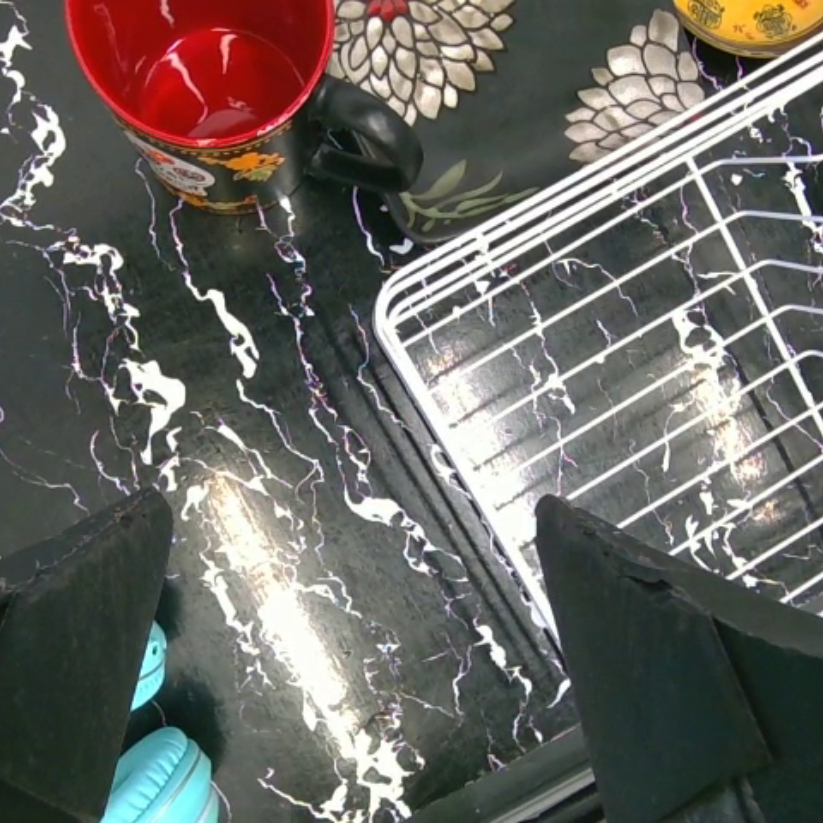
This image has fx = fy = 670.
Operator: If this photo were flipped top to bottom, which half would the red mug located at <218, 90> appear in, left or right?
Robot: left
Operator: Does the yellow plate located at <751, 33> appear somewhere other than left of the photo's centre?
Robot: yes
